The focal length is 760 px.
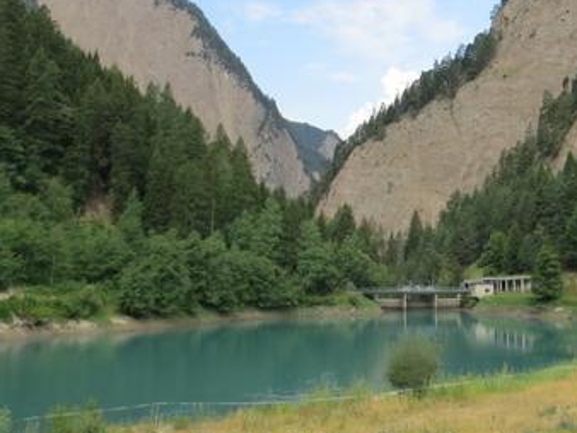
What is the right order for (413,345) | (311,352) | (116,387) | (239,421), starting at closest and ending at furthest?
(239,421) < (413,345) < (116,387) < (311,352)

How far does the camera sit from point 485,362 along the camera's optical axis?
6246 centimetres

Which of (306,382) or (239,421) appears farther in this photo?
(306,382)

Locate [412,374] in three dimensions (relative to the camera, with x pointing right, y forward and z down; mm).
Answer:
(6103, 37503, 7683)

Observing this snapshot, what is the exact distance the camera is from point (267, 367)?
60143 millimetres

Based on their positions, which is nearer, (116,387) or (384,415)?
(384,415)

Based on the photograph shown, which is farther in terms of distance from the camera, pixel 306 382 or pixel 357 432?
pixel 306 382

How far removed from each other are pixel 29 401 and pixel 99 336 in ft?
108

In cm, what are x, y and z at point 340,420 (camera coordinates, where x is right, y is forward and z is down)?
(213, 3077, 800)

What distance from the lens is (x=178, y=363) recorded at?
61.0 meters

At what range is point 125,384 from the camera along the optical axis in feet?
166

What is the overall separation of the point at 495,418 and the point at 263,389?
896 inches

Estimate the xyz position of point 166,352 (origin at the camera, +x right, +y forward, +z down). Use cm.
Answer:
(-1021, 6829, 1150)

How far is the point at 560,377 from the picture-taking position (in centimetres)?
4183

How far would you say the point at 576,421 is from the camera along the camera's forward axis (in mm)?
25580

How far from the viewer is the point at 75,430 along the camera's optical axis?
26.3 m

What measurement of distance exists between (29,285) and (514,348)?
155 feet

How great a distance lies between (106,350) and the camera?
67.1m

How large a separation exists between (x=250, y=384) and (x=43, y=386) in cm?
1235

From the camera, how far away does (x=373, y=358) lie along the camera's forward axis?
65.9 m

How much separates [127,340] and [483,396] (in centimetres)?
4613

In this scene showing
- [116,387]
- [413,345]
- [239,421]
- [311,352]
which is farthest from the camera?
[311,352]

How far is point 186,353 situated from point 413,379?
3364 centimetres
